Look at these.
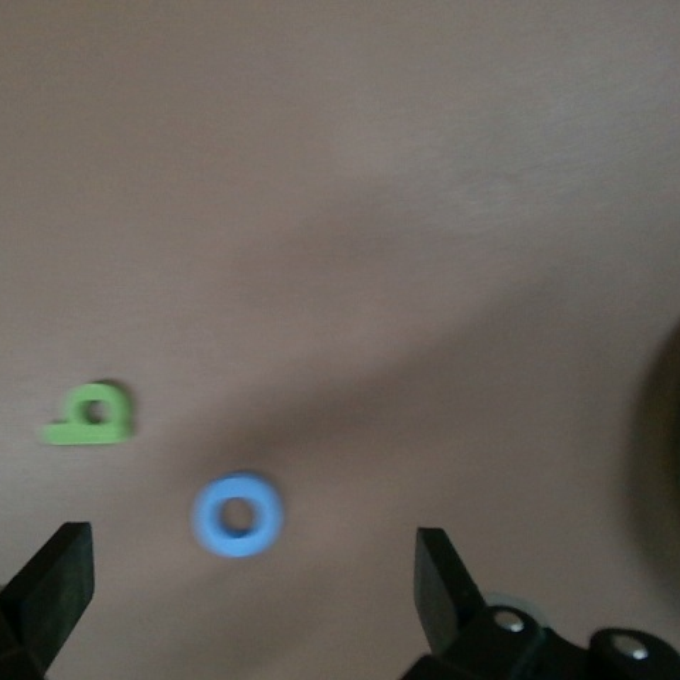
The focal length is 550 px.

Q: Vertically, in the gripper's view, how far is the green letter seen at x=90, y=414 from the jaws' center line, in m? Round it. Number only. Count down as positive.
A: -0.03
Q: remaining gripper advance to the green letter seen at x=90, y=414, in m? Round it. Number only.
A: 0.06
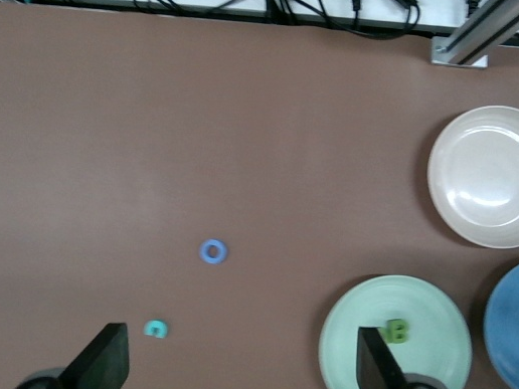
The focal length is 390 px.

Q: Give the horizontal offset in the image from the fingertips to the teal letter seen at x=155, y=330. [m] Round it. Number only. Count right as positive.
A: -0.14
